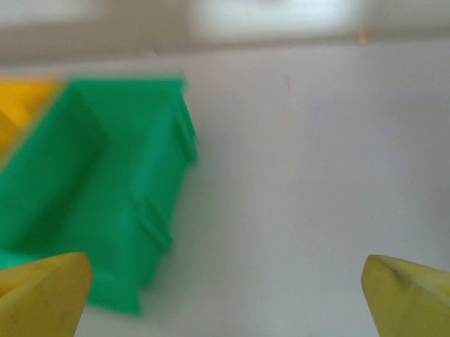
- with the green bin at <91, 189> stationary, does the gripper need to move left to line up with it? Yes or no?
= Yes
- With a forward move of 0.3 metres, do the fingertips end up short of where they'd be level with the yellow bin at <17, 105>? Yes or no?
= No
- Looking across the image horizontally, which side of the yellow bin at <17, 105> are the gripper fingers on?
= right
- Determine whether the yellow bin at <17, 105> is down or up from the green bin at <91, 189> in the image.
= up
